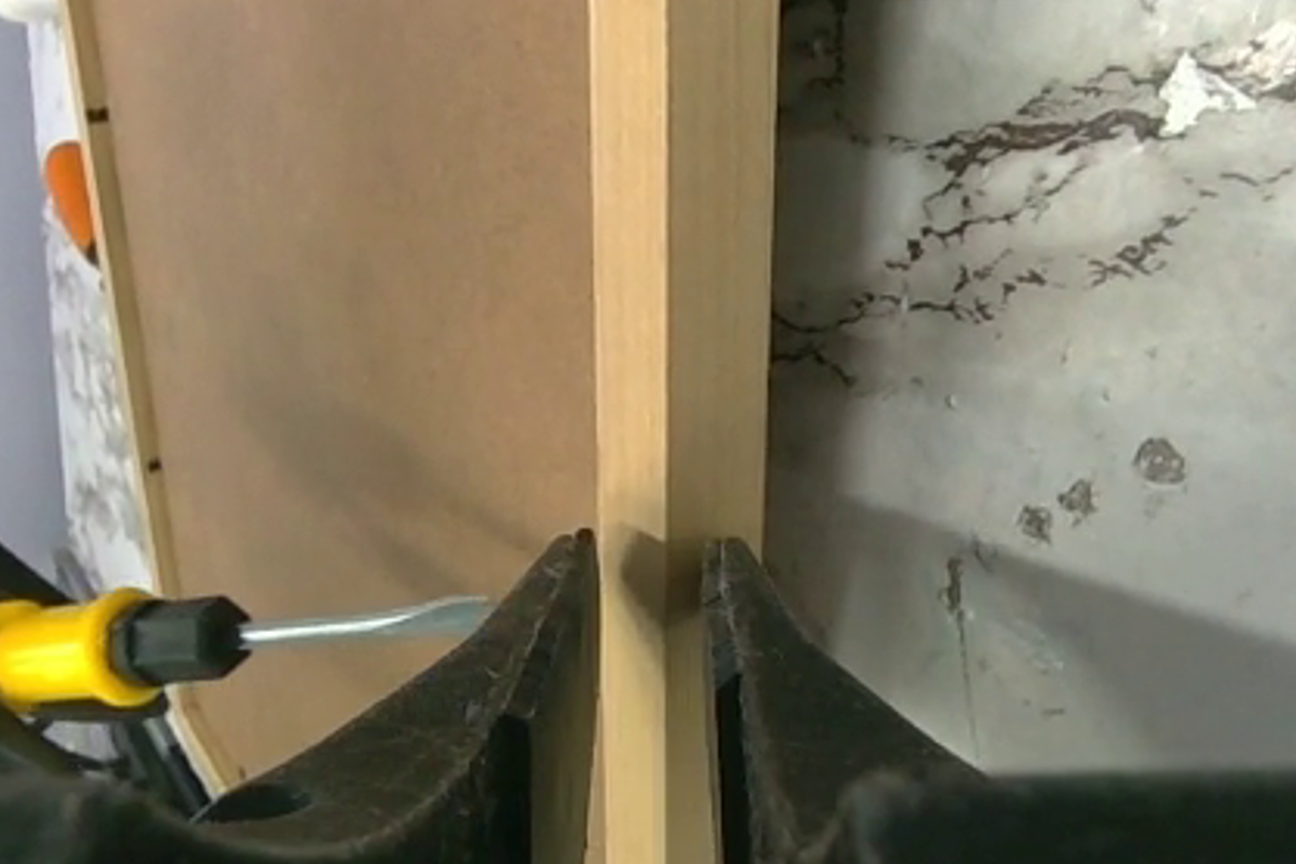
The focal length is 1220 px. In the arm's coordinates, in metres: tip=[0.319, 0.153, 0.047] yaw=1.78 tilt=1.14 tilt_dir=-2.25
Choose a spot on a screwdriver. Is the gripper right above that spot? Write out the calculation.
Screwdriver: pixel (110, 651)
Going straight down, the gripper lands at: (649, 563)
Error right in the picture ≈ -0.082 m
Error up in the picture ≈ -0.021 m
Picture right, in the arm's axes = (cos(yaw), sin(yaw)) = (cos(1.78), sin(1.78)) = (-0.208, 0.978)
Picture up, in the arm's axes = (-sin(yaw), cos(yaw)) = (-0.978, -0.208)
Move = error right · picture right + error up · picture up = -0.082 · (-0.208, 0.978) + (-0.021) · (-0.978, -0.208) = (0.038, -0.076) m
Target = tip + move = (0.319, 0.153) + (0.038, -0.076) = (0.357, 0.077) m
Distance to move = √(0.038² + (-0.076)²) = 0.085 m
Lined up (within 0.02 m)? 0.085 ≥ 0.02, so no
